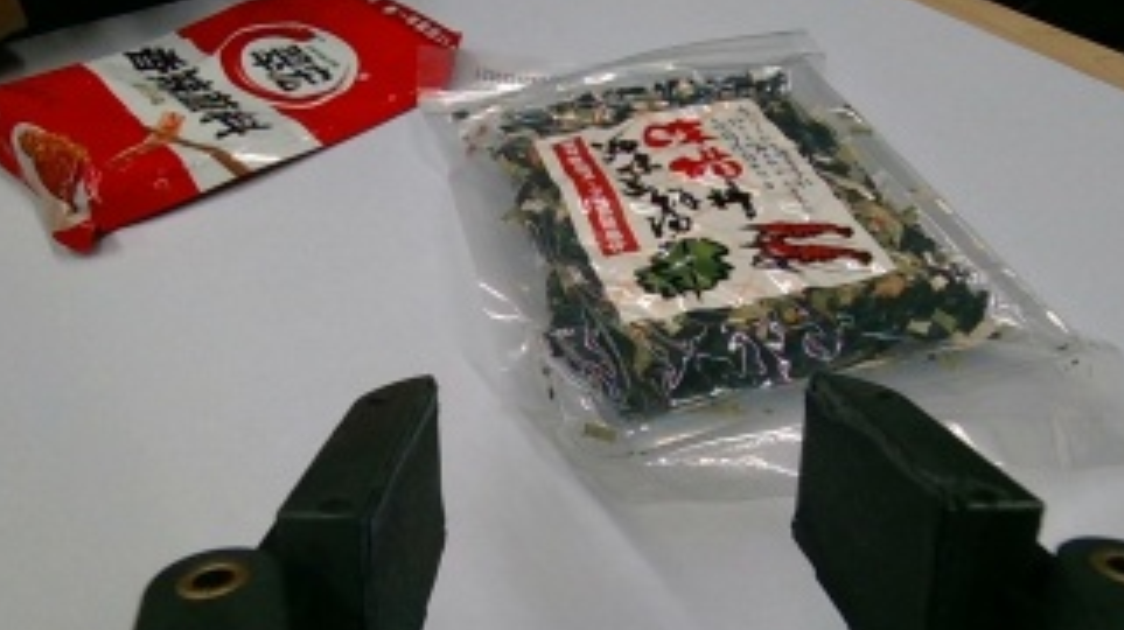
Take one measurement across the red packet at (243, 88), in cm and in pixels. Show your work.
Physical size ≈ 21.5 cm
Edges: (6, 174), (430, 21)
Size in pixels = √((430 − 6)² + (174 − 21)²) = 451 px
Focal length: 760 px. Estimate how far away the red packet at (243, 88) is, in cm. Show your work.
Depth = focal length × physical size / size in pixels = 760 × 21.5 / 451 = 36.2 cm
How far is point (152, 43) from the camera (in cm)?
40.6
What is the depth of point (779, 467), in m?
0.218
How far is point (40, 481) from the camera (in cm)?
23.6
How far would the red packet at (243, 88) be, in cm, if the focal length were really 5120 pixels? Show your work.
Depth = focal length × physical size / size in pixels = 5120 × 21.5 / 451 = 244.1 cm
